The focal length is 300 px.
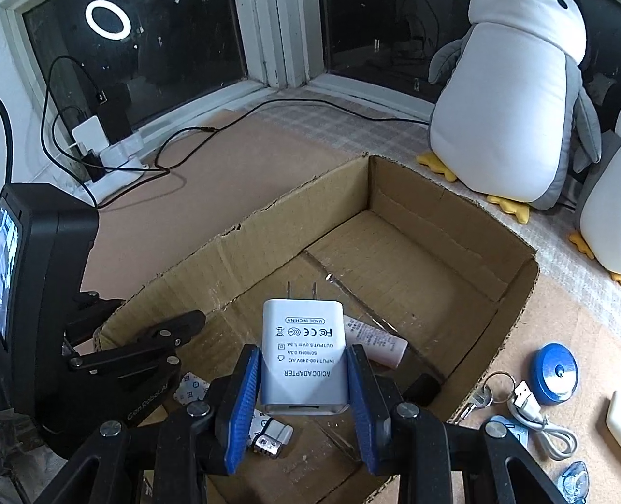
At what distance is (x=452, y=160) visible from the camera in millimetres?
300

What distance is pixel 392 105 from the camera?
0.438m

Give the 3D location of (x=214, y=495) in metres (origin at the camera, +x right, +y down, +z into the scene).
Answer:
(-0.058, 0.146, 0.129)

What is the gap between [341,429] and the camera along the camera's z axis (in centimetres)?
16.0

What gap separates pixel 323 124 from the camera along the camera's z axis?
0.420 metres

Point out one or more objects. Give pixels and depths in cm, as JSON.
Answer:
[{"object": "white AC adapter", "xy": [303, 351], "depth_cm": 11.2}]

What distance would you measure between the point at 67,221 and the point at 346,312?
0.606 feet

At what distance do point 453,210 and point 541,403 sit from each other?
0.551ft

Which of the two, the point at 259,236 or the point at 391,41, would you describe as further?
the point at 391,41

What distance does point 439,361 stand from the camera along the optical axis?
0.180 meters

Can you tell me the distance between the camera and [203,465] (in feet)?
0.191

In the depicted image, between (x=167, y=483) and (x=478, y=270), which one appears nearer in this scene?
(x=167, y=483)

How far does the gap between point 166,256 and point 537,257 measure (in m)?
0.376

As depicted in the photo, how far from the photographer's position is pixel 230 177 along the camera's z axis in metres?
0.342

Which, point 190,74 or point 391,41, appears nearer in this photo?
point 391,41

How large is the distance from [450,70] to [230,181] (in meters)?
0.293

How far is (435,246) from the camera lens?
0.777 feet

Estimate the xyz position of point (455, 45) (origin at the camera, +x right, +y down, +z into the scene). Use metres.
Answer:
(0.167, -0.242, 0.253)
